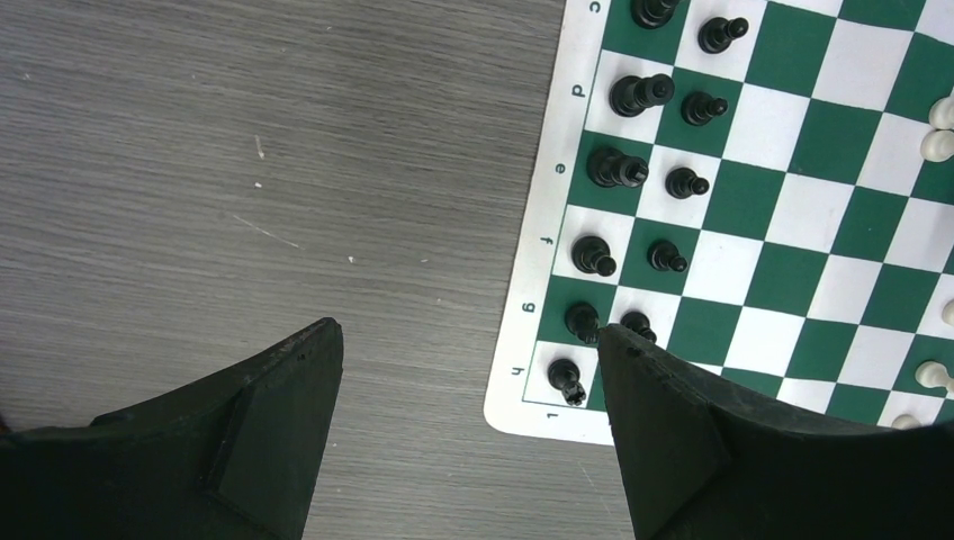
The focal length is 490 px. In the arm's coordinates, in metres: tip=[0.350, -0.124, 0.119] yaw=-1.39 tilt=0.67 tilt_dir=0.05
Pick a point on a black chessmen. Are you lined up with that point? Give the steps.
Black chessmen: pixel (720, 30)
Where the gripper would land if lowered straight down: (451, 266)
Error right in the image ≈ 0.122 m
Error up in the image ≈ 0.111 m
Image right, in the arm's axes = (cos(yaw), sin(yaw)) = (cos(-1.39), sin(-1.39)) = (0.180, -0.984)
Image up, in the arm's axes = (-sin(yaw), cos(yaw)) = (0.984, 0.180)
Move = error right × image right + error up × image up = 0.122 × (0.180, -0.984) + 0.111 × (0.984, 0.180) = (0.131, -0.100) m
New position = tip + move = (0.350, -0.124) + (0.131, -0.100) = (0.481, -0.224) m
Distance to move = √(0.131² + (-0.100)²) = 0.165 m
Lined up (within 0.02 m)? 0.165 ≥ 0.02, so no
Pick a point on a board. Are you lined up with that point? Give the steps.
Board: pixel (809, 295)
Where the gripper would land if lowered straight down: (451, 266)
Error right in the image ≈ 0.199 m
Error up in the image ≈ -0.019 m
Image right, in the arm's axes = (cos(yaw), sin(yaw)) = (cos(-1.39), sin(-1.39)) = (0.180, -0.984)
Image up, in the arm's axes = (-sin(yaw), cos(yaw)) = (0.984, 0.180)
Move = error right × image right + error up × image up = 0.199 × (0.180, -0.984) + (-0.019) × (0.984, 0.180) = (0.017, -0.199) m
New position = tip + move = (0.350, -0.124) + (0.017, -0.199) = (0.367, -0.323) m
Distance to move = √(0.017² + (-0.199)²) = 0.200 m
Lined up (within 0.02 m)? 0.200 ≥ 0.02, so no
